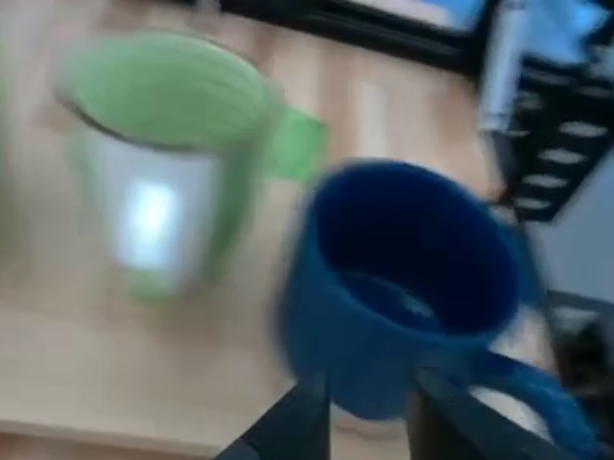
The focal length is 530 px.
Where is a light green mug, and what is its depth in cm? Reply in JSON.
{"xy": [189, 130], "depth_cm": 26.5}
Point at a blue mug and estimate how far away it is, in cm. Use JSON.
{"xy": [400, 292], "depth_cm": 30.2}
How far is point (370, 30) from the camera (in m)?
0.609
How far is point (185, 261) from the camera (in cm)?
24.3
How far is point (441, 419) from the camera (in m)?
0.082
